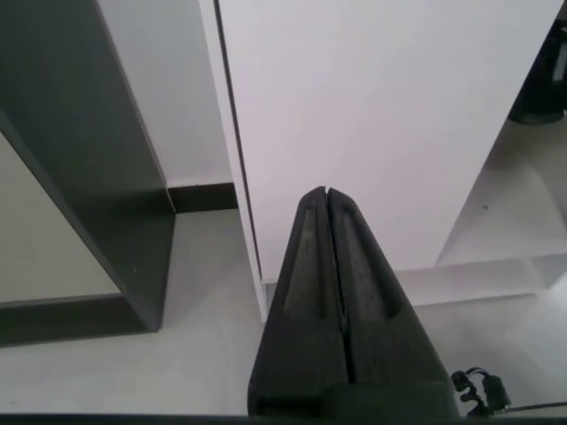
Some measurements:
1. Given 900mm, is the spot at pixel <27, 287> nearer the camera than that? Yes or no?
Yes
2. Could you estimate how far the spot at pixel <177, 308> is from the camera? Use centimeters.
58.7cm
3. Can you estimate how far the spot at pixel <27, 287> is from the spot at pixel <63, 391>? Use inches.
6.8in
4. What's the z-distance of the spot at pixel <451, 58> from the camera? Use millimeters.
260mm
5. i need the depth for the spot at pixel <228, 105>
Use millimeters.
281mm
